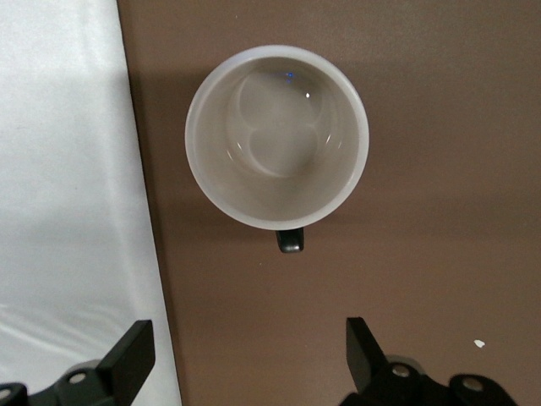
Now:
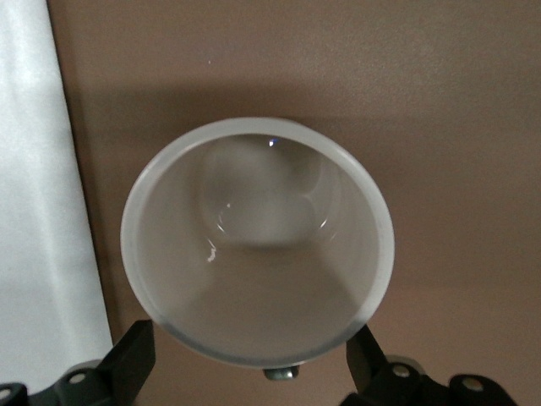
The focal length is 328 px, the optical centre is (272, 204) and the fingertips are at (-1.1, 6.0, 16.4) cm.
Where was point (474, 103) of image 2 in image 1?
[443, 49]
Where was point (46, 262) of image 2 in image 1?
[106, 182]
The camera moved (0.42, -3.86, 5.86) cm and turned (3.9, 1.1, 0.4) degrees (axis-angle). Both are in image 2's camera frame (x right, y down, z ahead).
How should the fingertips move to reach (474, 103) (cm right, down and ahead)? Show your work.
In image 1: (443, 49)
Lens distortion: small
Corrected for the turn = (443, 49) rotated by (-3.9, -1.1, -0.4) degrees = (429, 76)
Shift in x = 429 - 474 = -45 px
Pixels from centre = 429 - 272 = 157 px
Depth = (focal length · move right - pixels from centre · move ahead) / shift = (328 · 0.42 - 157 · 5.86) / (-45) = (137.76 - 920.02) / (-45) = -782.26 / (-45) = 17.4 cm
Right of the camera = (x - centre x) · depth / focal length = (474 - 272) · 17.4 / 328 = 10.7 cm
Down from the camera = (y - centre y) · depth / focal length = (103 - 204) · 17.4 / 328 = -5.4 cm
From the fingertips = (right, down, depth) - fingertips = (10.7, -5.4, 17.4) - (-1.1, 6.0, 16.4) = (11.8, -11.4, 1.0) cm
Would closing now pinch that exact spot? no
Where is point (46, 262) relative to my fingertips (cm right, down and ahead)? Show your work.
In image 1: (106, 182)
Lens distortion: small
Corrected for the turn = (106, 182) rotated by (-3.9, -1.1, -0.4) degrees = (98, 205)
Shift in y = 205 - 262 = -57 px
Pixels from centre = 205 - 204 = 1 px
Depth = (focal length · move down - pixels from centre · move ahead) / shift = (328 · (-3.86) - 1 · 5.86) / (-57) = (-1266.08 - 5.86) / (-57) = -1271.94 / (-57) = 22.3 cm
Right of the camera ≈ -15.6 cm
Down from the camera ≈ 4.0 cm
From the fingertips = (right, down, depth) - fingertips = (-15.6, 4.0, 22.3) - (-1.1, 6.0, 16.4) = (-14.5, -2.0, 5.9) cm
Would closing now pinch that exact spot? no
